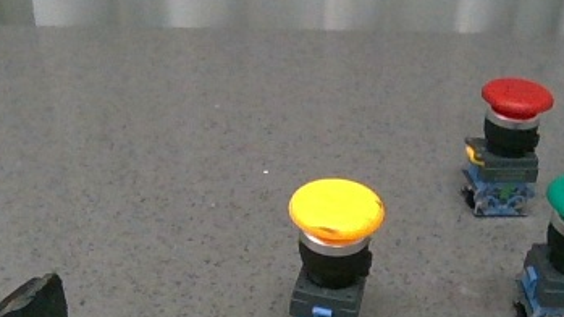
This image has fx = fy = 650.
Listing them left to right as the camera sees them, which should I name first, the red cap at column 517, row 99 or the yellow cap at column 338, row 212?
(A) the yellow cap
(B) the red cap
(A)
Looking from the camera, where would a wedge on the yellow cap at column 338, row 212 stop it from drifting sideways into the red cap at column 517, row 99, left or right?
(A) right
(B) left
(A)
